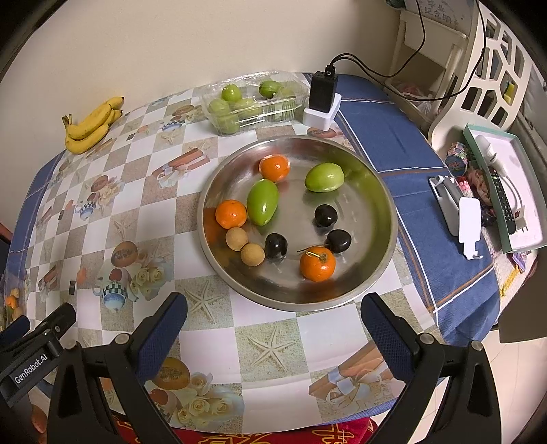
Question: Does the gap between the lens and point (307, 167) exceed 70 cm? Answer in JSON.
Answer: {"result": false}

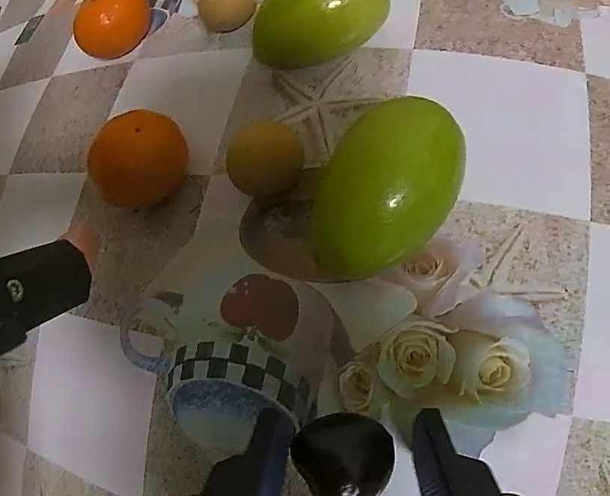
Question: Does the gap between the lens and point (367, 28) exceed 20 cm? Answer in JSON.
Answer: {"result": false}

